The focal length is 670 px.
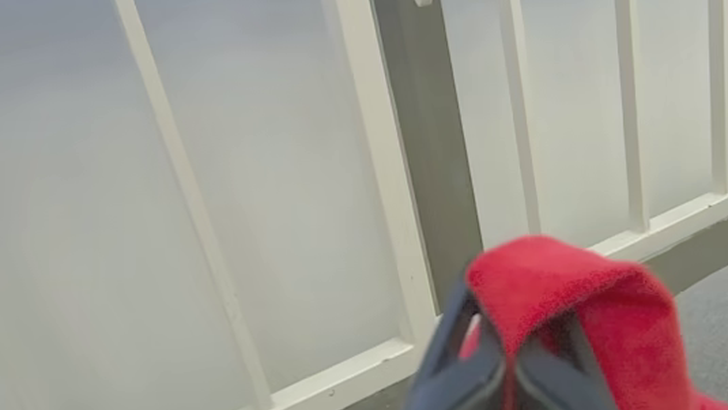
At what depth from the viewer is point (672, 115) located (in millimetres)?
1155

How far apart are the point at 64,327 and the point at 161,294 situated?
0.393ft

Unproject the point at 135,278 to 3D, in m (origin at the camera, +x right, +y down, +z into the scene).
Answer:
(-0.295, 0.098, 0.934)

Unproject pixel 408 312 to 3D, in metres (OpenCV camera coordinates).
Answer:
(0.056, 0.131, 0.808)

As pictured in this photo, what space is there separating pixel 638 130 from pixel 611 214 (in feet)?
1.00

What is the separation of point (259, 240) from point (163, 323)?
169mm

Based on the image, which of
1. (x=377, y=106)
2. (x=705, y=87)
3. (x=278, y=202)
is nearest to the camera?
(x=377, y=106)

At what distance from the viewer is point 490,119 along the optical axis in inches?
40.78

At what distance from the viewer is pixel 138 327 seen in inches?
37.39

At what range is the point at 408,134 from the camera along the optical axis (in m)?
1.02

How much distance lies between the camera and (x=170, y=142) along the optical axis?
66.4 cm

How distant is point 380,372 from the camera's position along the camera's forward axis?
0.81m

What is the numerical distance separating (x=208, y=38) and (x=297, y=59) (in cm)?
11.8

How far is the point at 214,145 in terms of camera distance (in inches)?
36.73

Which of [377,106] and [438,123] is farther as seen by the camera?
[438,123]

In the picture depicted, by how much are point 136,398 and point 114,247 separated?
0.22m

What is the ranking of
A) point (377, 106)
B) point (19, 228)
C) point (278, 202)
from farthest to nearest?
1. point (278, 202)
2. point (19, 228)
3. point (377, 106)

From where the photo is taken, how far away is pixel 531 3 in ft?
3.34

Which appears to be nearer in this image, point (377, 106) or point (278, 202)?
point (377, 106)

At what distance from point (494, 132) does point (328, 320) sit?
0.40 m

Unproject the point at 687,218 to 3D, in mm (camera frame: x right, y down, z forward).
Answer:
(507, 19, 977)

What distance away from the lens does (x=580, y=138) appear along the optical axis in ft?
3.68

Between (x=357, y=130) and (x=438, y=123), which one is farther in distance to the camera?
(x=438, y=123)
